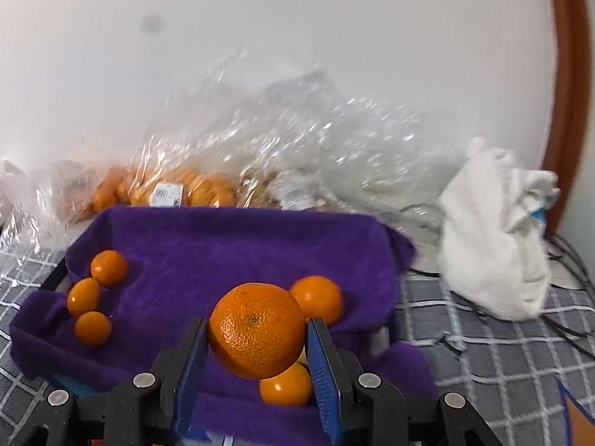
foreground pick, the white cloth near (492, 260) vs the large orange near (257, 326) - The large orange
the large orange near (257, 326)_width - 1.5in
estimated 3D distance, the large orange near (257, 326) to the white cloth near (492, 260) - 8.5in
